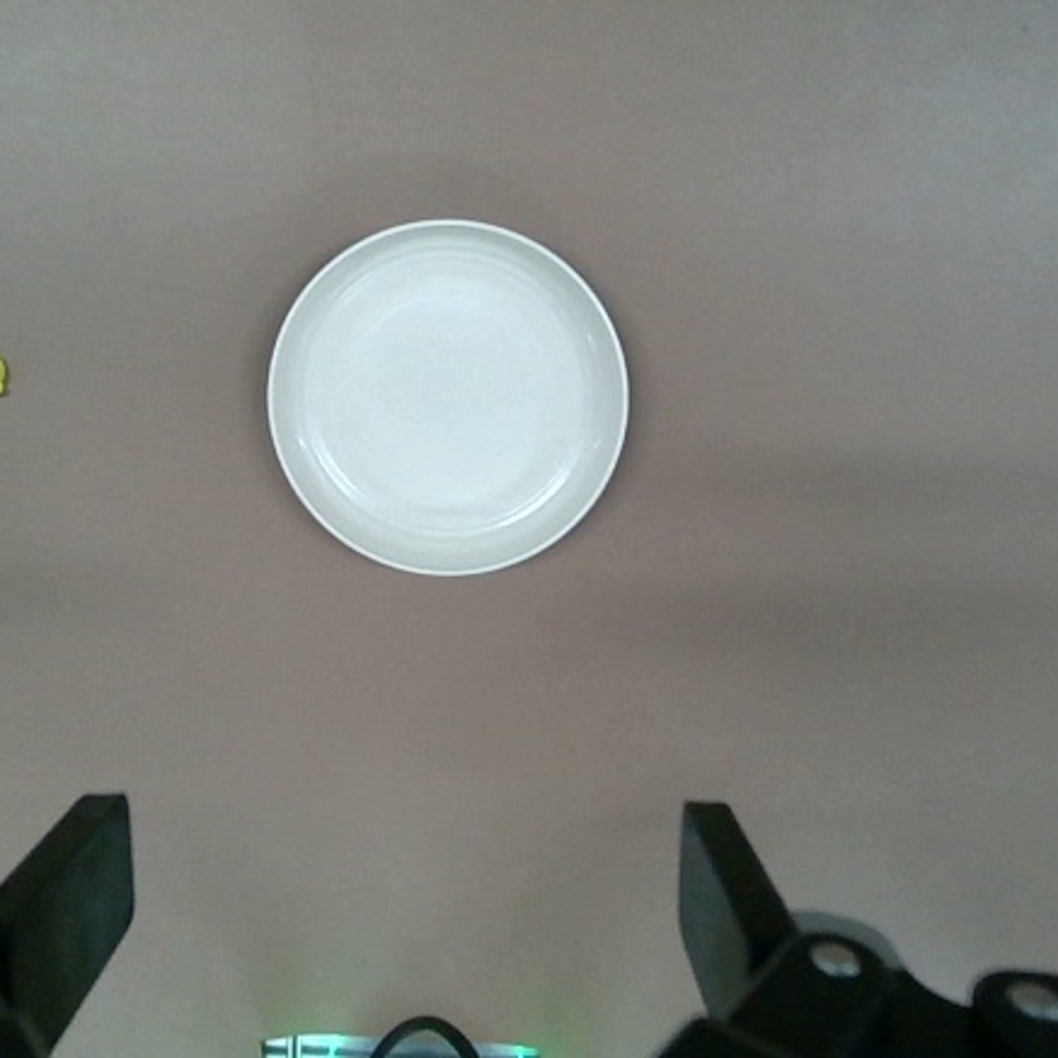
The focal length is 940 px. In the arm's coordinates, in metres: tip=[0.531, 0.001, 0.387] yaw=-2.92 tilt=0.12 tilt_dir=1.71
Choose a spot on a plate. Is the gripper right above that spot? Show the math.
Plate: pixel (446, 398)
Going straight down, the gripper lands at: (456, 430)
Gap right in the picture ≈ -0.006 m
Gap up in the picture ≈ 0.019 m
Picture right, in the arm's axes = (cos(yaw), sin(yaw)) = (cos(-2.92), sin(-2.92)) = (-0.976, -0.220)
Picture up, in the arm's axes = (-sin(yaw), cos(yaw)) = (0.220, -0.976)
Move = gap right × picture right + gap up × picture up = -0.006 × (-0.976, -0.220) + 0.019 × (0.220, -0.976) = (0.010, -0.017) m
New position = tip + move = (0.531, 0.001) + (0.010, -0.017) = (0.541, -0.016) m
Distance to move = √(0.010² + (-0.017)²) = 0.01972 m
Lined up (within 0.02 m)? 0.01972 < 0.02, so yes
